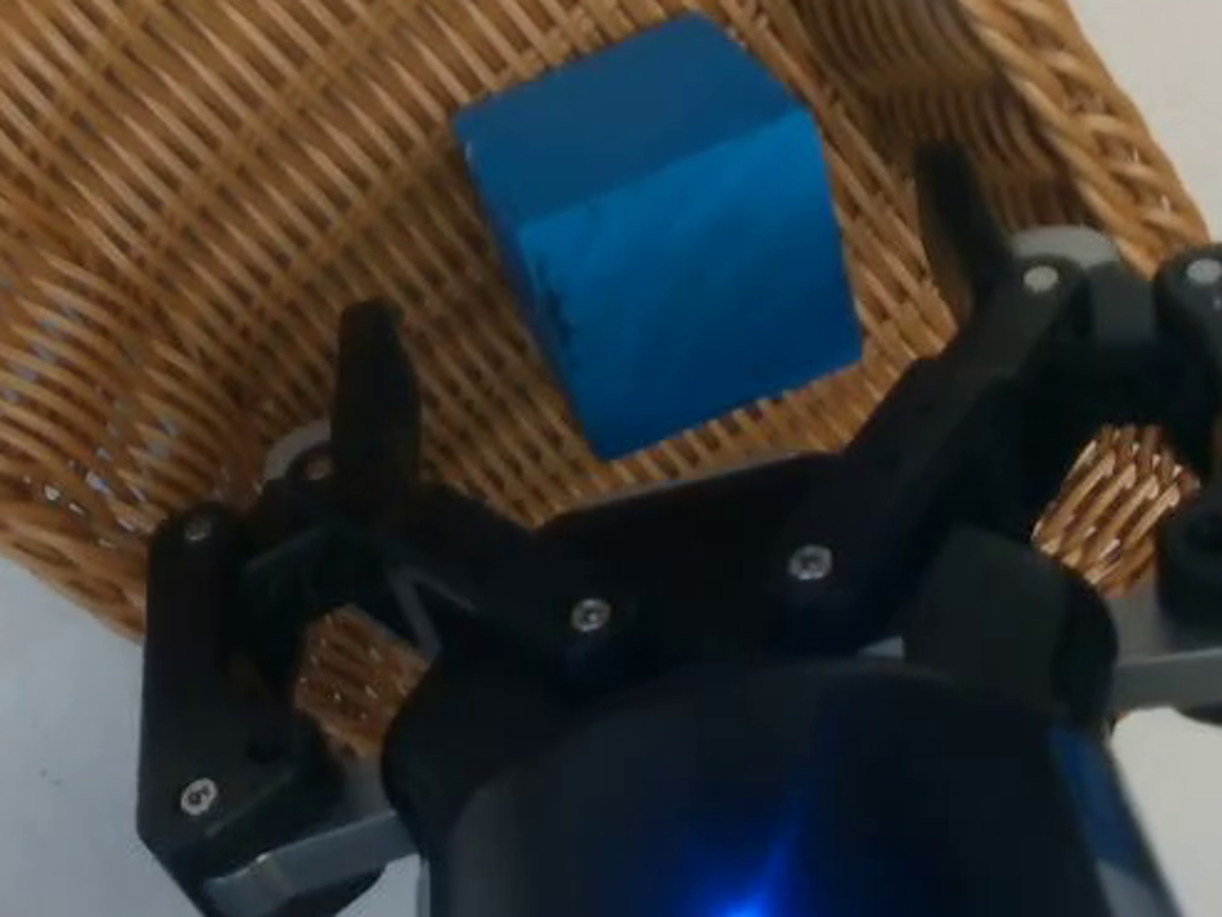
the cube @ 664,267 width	51 millimetres
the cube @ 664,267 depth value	238 millimetres
